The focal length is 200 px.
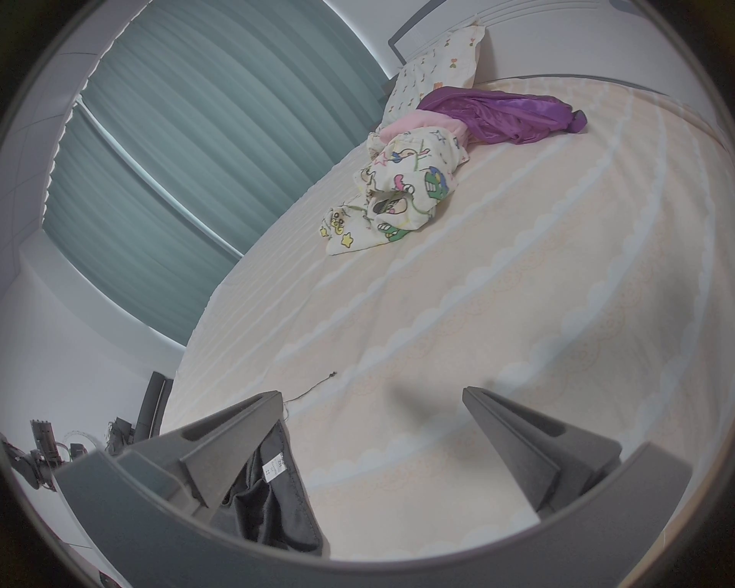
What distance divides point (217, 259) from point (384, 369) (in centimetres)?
185.5

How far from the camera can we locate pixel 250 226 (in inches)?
54.48

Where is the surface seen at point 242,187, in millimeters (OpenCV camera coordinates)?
(-906, -778, 1199)

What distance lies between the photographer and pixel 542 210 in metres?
0.142

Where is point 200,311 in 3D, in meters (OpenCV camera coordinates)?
(-1.714, 0.176, 1.667)

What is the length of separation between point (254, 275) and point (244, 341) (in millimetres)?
336

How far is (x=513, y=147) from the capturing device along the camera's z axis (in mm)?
215

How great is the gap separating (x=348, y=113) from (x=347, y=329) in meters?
1.596

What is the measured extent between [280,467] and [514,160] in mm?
461

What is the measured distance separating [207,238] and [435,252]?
71.07 inches

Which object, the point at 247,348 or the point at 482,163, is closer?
the point at 482,163

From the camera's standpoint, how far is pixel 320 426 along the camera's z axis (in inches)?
6.31

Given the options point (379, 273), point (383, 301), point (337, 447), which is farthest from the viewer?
point (379, 273)

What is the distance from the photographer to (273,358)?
26.7 centimetres

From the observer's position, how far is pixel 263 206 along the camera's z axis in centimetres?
132.7

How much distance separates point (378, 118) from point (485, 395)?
5.713 feet

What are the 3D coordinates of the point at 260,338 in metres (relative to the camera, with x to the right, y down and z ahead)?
(-0.192, 0.081, 0.329)

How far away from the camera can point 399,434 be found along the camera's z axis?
121 millimetres

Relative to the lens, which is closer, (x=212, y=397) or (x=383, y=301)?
(x=383, y=301)

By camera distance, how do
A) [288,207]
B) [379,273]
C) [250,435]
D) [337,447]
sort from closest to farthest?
[250,435] < [337,447] < [379,273] < [288,207]

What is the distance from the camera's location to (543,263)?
12.3cm

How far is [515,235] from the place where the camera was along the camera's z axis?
0.150 m

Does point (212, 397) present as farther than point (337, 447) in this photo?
Yes
